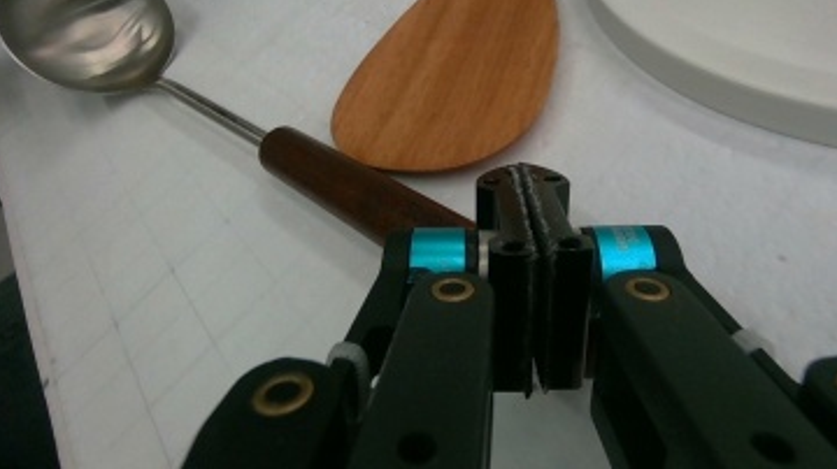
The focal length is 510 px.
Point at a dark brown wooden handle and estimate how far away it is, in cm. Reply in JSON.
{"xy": [354, 189], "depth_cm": 13.5}
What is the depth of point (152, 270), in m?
0.17
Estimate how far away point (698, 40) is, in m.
0.13
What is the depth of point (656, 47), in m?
0.14
